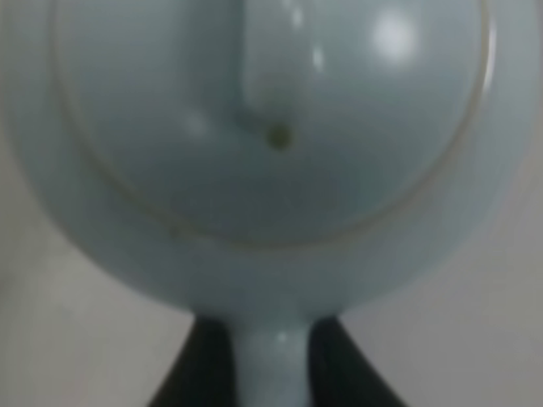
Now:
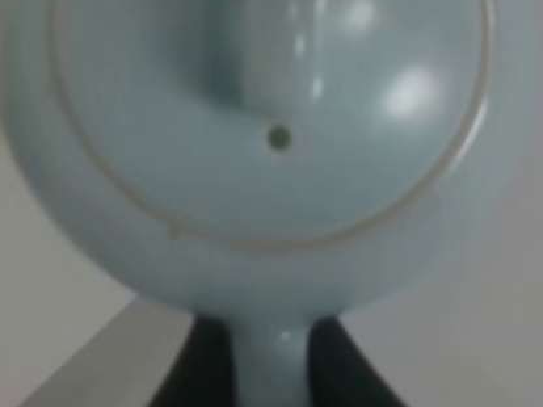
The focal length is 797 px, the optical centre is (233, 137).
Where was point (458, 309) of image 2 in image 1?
out of view
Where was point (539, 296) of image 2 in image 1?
out of view
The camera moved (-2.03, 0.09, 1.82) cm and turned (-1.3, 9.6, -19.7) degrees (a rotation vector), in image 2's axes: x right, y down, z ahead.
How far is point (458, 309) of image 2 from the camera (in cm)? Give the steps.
Match in image 1: out of view, so can't triangulate
Estimated depth ~ 43.9 cm
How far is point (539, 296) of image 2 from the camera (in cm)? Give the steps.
Match in image 1: out of view, so can't triangulate
Estimated depth ~ 43.2 cm
